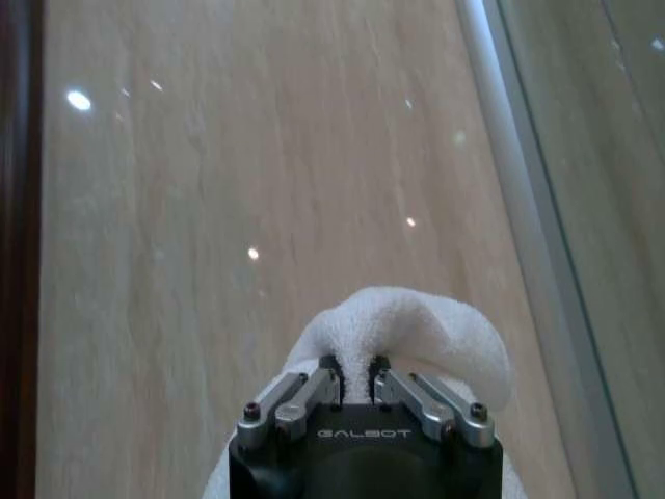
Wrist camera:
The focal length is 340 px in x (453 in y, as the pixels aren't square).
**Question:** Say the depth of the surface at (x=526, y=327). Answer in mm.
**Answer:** 365 mm.

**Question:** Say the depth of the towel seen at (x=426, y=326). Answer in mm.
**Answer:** 218 mm.

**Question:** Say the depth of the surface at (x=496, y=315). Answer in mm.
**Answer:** 368 mm.

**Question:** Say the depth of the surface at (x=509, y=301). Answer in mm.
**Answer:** 370 mm.

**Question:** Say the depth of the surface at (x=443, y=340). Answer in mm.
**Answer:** 220 mm.

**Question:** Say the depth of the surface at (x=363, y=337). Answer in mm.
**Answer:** 204 mm.

